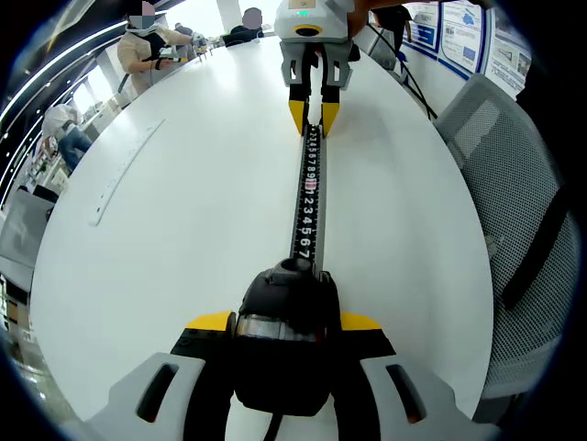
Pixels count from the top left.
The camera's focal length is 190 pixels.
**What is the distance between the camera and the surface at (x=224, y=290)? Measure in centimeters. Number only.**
15.9

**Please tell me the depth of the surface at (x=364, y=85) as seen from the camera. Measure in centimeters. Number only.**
33.3

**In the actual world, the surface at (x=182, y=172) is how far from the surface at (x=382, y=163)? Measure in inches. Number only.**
10.6

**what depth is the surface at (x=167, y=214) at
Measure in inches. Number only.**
8.2

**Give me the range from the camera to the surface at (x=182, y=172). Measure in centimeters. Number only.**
24.3

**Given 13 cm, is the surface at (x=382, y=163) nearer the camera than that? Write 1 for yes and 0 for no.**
0

